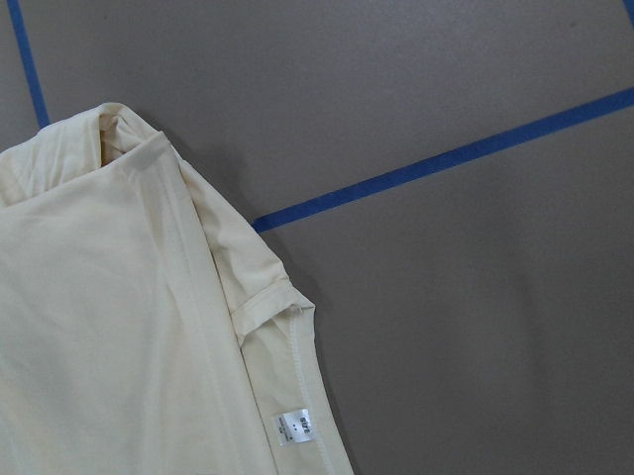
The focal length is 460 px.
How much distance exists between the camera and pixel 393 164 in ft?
0.95

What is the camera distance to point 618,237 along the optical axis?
260 mm

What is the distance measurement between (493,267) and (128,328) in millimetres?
248

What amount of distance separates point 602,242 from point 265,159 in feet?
0.69

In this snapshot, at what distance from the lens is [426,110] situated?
0.937 ft

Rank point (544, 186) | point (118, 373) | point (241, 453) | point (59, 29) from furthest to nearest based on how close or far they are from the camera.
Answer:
1. point (59, 29)
2. point (118, 373)
3. point (241, 453)
4. point (544, 186)

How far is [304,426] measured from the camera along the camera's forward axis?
296 mm

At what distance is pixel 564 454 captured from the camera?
0.26 metres

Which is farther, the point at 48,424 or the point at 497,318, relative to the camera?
the point at 48,424

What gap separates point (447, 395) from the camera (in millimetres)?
278

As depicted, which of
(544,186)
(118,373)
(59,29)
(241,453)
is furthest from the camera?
(59,29)

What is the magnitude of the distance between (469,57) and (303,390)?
0.765 feet

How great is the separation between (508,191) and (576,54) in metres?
0.09

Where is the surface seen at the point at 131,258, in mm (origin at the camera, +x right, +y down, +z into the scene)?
(-134, 16, 327)

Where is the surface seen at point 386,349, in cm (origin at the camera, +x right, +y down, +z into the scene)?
(4.3, 7.1, 28.7)

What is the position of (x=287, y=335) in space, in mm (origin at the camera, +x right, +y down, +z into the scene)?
(-20, 65, 300)

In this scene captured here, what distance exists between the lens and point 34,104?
1.164ft

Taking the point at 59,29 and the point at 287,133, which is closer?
the point at 287,133

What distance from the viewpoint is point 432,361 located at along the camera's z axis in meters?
0.28

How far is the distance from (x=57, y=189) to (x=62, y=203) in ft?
0.04

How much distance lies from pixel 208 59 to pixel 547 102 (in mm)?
223

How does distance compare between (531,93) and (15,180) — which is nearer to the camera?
(531,93)

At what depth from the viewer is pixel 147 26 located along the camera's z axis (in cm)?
33.3
